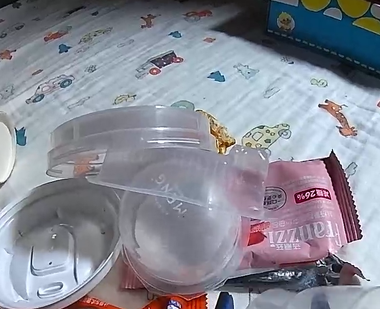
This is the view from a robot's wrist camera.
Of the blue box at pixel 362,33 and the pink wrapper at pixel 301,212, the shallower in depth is the pink wrapper.
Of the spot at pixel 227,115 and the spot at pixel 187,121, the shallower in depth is the spot at pixel 187,121.
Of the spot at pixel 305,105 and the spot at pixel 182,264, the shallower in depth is the spot at pixel 182,264.
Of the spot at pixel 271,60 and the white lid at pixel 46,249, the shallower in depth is the white lid at pixel 46,249.
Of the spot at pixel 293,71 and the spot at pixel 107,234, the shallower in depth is the spot at pixel 107,234.
